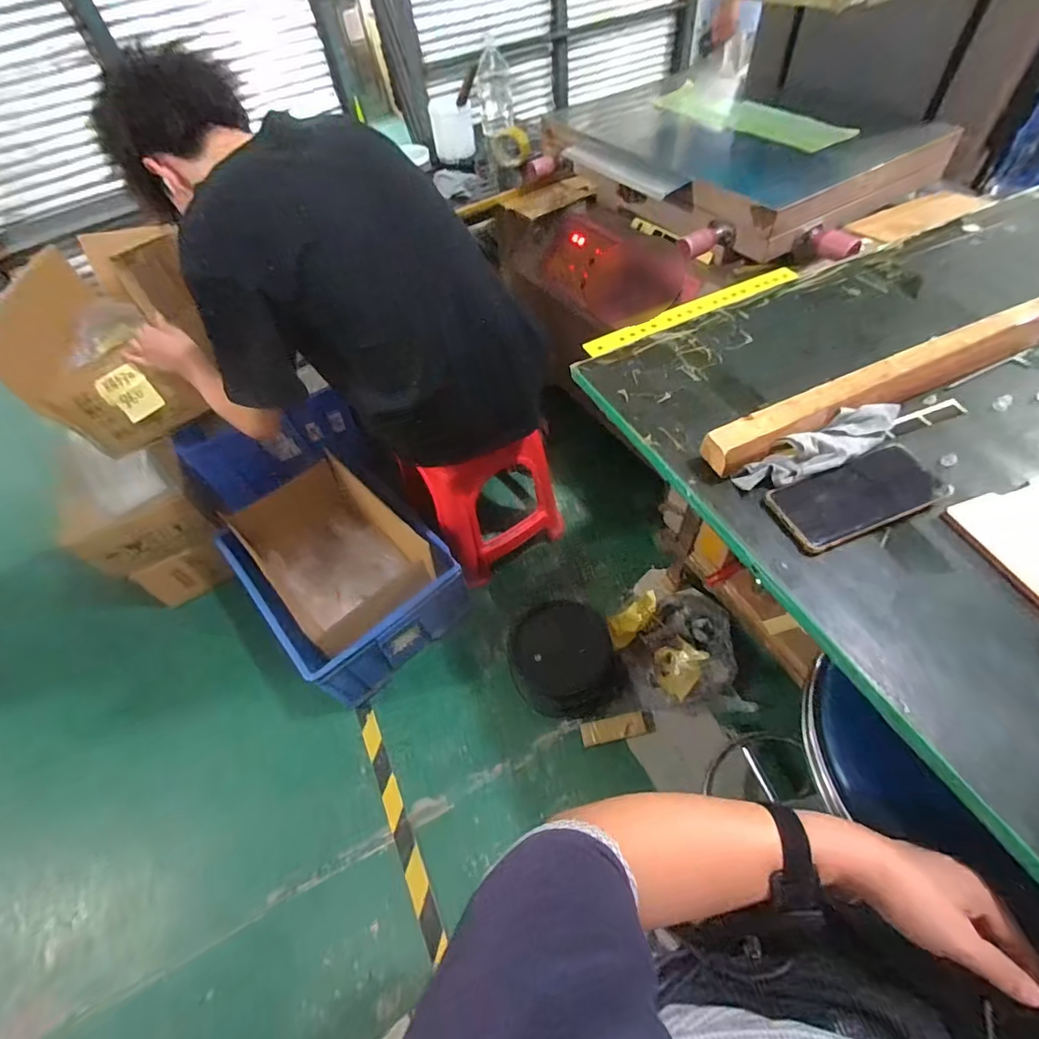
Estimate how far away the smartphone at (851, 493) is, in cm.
49.5
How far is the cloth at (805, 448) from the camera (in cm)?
52.2
